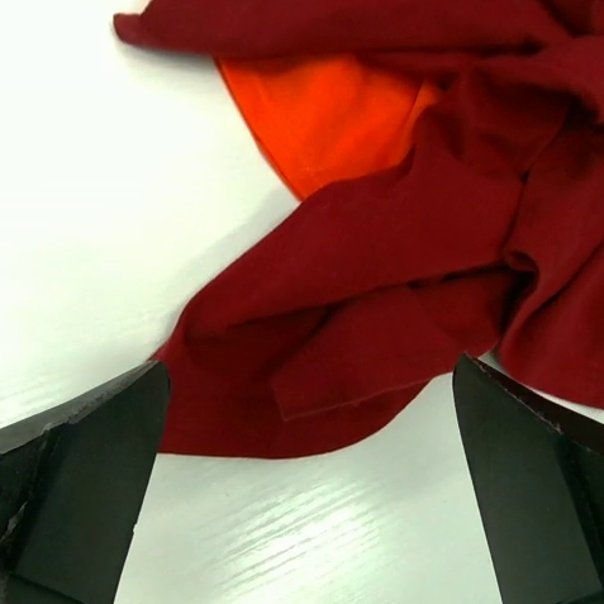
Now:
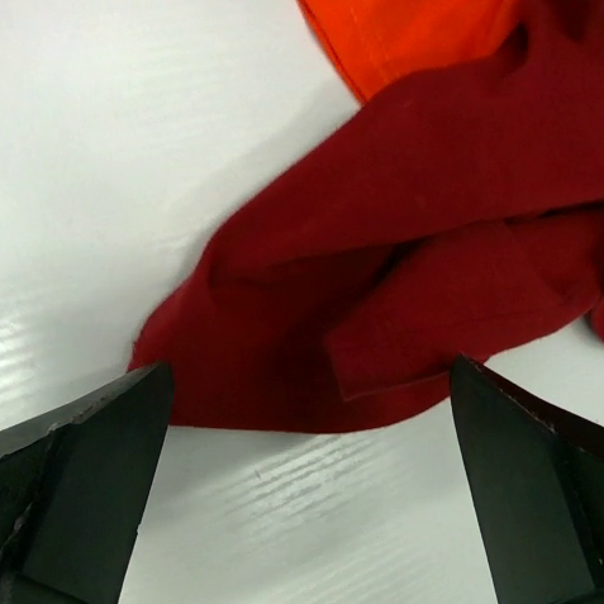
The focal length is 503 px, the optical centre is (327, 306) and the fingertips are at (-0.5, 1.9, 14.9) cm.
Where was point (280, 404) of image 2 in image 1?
[245, 434]
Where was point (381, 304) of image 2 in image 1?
[311, 351]
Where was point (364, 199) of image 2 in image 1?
[294, 275]
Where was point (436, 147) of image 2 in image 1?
[345, 236]
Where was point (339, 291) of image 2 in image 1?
[286, 344]
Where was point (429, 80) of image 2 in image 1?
[342, 188]
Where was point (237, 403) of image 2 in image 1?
[210, 434]
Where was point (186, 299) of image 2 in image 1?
[168, 352]
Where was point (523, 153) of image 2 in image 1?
[410, 237]
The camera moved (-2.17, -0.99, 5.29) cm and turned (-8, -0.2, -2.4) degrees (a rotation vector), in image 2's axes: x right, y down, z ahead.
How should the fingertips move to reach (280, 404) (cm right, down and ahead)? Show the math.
Match in image 1: (245, 434)
Lens distortion: small
Corrected for the turn = (245, 434) rotated by (8, 0.2, 2.4) degrees = (245, 358)
Shift in y = 358 - 404 = -46 px
Pixels from centre = 358 - 306 = 52 px
Depth = (focal length * move down - pixels from centre * move ahead) / shift = (503 * (-0.99) - 52 * 5.29) / (-46) = (-497.97 - 275.08) / (-46) = -773.05 / (-46) = 16.8 cm
Right of the camera = (x - centre x) * depth / focal length = (280 - 327) * 16.8 / 503 = -1.6 cm
Down from the camera = (y - centre y) * depth / focal length = (404 - 306) * 16.8 / 503 = 3.3 cm
From the fingertips = (right, down, depth) - fingertips = (-1.6, 3.3, 16.8) - (-0.5, 1.9, 14.9) = (-1.1, 1.4, 1.9) cm
Between the fingers? no
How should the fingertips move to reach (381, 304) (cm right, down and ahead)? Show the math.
Match in image 1: (311, 351)
Lens distortion: small
Corrected for the turn = (311, 351) rotated by (8, 0.2, 2.4) degrees = (312, 280)
Shift in x = 312 - 381 = -69 px
Pixels from centre = 312 - 327 = -15 px
Depth = (focal length * move right - pixels from centre * move ahead) / shift = (503 * (-2.17) - (-15) * 5.29) / (-69) = (-1091.51 - (-79.35)) / (-69) = -1012.16 / (-69) = 14.7 cm
Right of the camera = (x - centre x) * depth / focal length = (381 - 327) * 14.7 / 503 = 1.6 cm
Down from the camera = (y - centre y) * depth / focal length = (304 - 306) * 14.7 / 503 = -0.1 cm
From the fingertips = (right, down, depth) - fingertips = (1.6, -0.1, 14.7) - (-0.5, 1.9, 14.9) = (2.1, -2.0, -0.2) cm
Between the fingers? maybe
